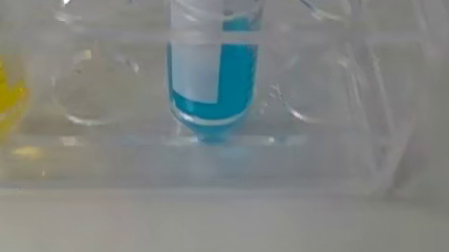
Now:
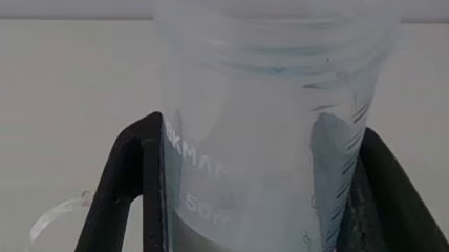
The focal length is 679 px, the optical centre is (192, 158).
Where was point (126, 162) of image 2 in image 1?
on the gripper
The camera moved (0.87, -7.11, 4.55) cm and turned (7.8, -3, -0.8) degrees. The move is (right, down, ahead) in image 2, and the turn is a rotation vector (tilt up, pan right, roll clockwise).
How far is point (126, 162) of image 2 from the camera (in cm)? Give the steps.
In image 1: it moves with the camera, so can't triangulate
Depth ≈ 11.6 cm
